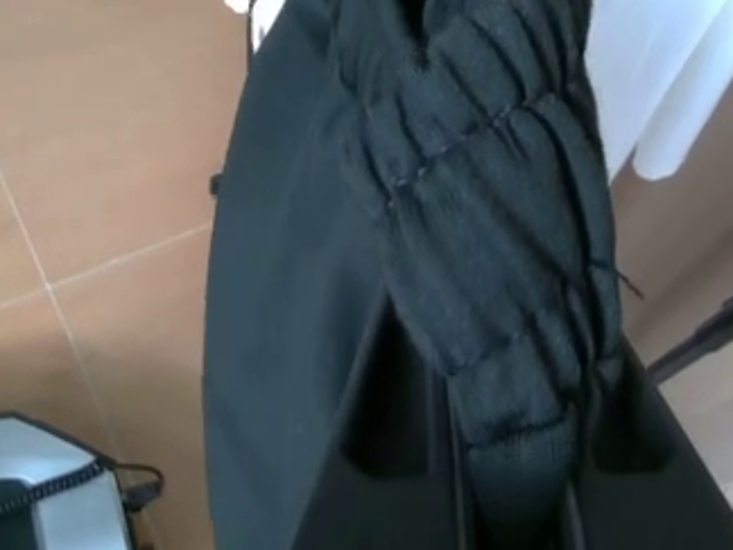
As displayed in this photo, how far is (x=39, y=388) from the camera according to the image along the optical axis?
49.54 inches

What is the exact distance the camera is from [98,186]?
4.742ft

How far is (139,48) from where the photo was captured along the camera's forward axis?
1.612 m

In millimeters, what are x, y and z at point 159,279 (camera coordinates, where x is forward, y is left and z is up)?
(1381, 376, -8)

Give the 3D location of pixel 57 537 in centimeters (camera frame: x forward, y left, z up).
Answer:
(94.1, 38.2, -32.7)

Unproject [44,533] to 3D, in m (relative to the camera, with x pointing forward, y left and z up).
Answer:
(0.943, 0.399, -0.322)

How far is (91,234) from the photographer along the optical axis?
4.588 ft

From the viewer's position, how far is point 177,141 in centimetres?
152.2

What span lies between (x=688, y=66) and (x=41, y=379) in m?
1.097

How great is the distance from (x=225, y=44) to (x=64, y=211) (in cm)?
52.9

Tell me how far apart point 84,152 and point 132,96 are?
16.7cm

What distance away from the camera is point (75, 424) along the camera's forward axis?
4.074 ft

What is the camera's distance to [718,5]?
63.2 centimetres

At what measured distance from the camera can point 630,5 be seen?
26.21 inches

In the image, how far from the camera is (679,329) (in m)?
1.089

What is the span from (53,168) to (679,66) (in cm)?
117.3
